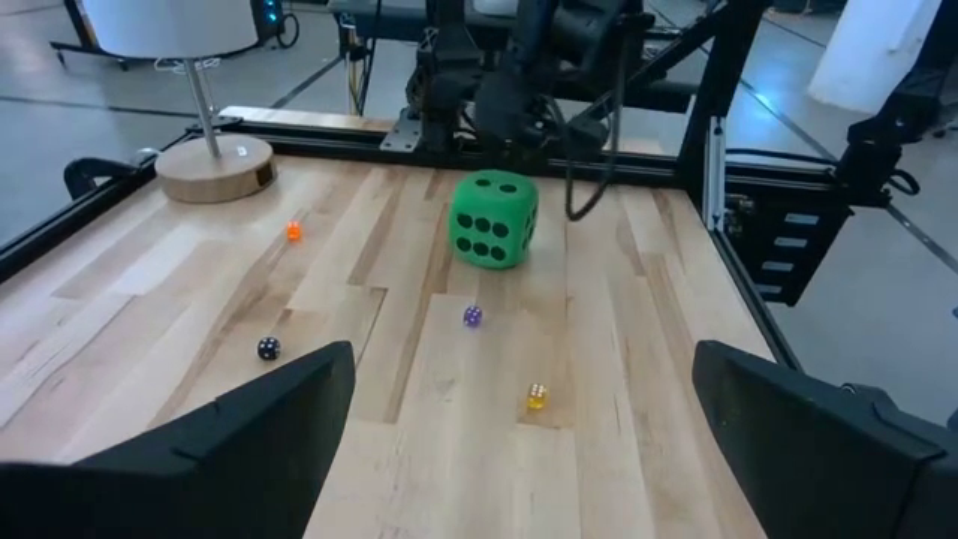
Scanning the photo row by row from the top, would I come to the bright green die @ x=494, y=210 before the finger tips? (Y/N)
Y.
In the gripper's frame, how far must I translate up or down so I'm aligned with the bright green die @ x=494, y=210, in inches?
1.9 in down.
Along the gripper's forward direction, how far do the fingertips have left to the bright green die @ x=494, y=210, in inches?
14.7 in.
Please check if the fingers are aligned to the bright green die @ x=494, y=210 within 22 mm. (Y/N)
N.
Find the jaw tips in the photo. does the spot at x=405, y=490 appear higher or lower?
Lower.
